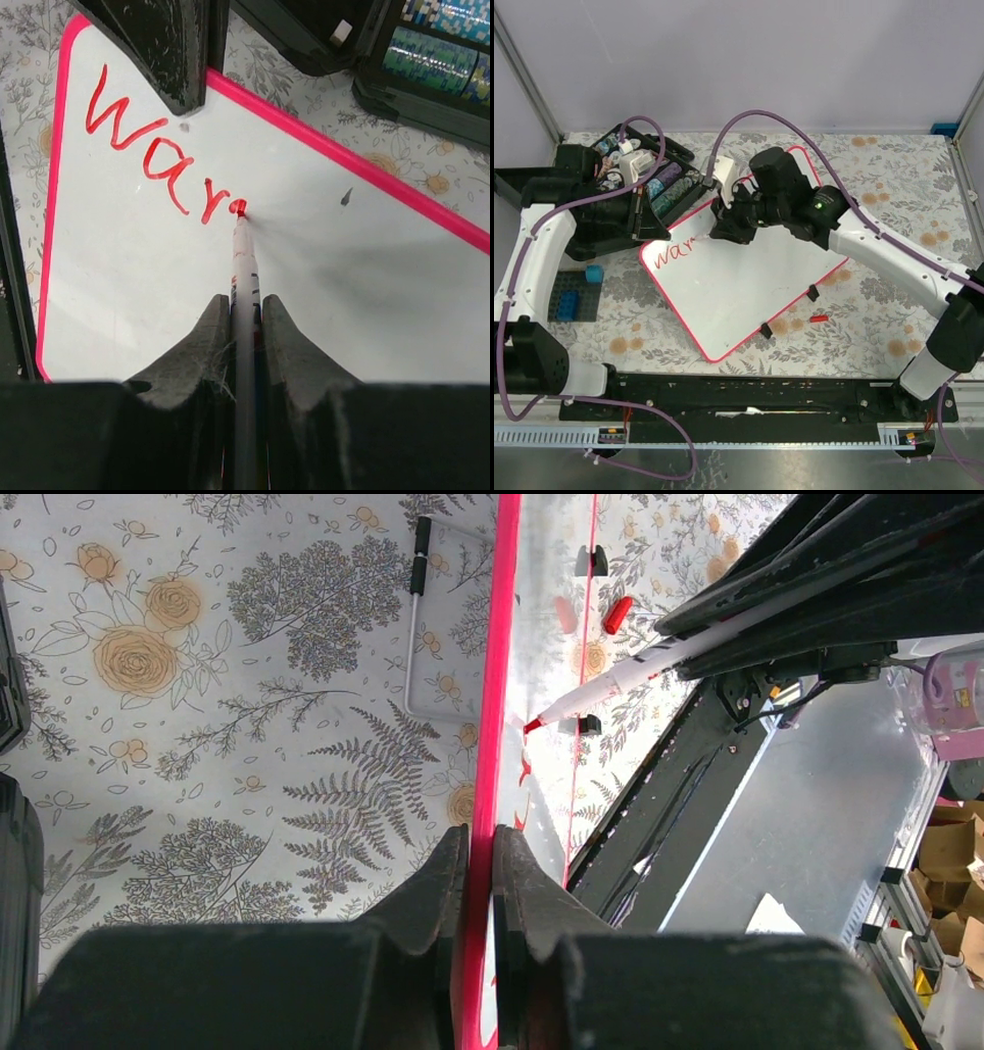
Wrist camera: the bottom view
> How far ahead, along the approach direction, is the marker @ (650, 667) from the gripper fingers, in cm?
About 5.1 cm.
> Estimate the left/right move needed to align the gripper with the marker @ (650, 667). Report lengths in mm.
Best guess: 53 mm right.
